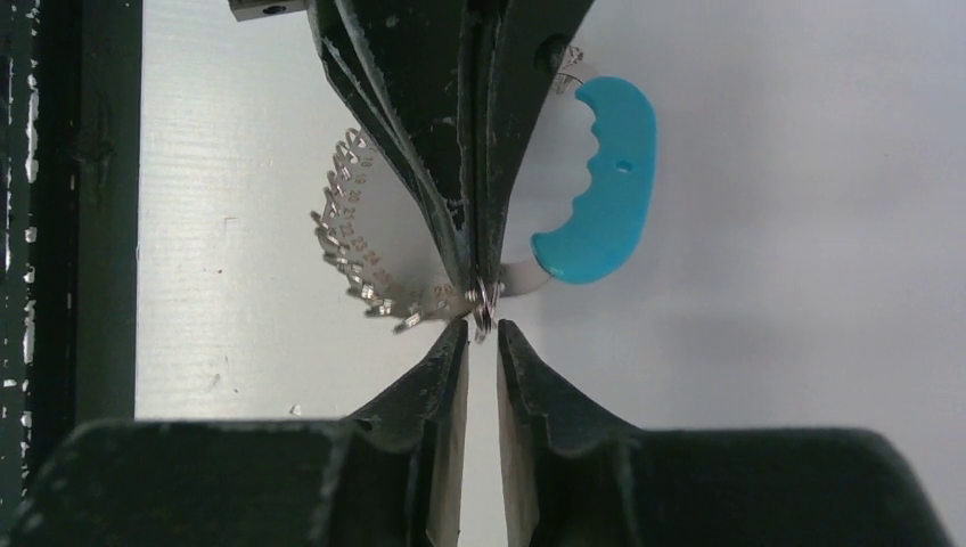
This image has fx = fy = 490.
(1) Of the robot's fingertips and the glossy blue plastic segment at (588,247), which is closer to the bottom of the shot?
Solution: The robot's fingertips are closer to the bottom edge than the glossy blue plastic segment at (588,247).
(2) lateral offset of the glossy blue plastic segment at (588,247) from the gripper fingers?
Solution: Around 3.7 cm right.
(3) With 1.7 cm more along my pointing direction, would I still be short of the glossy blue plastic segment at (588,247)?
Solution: Yes
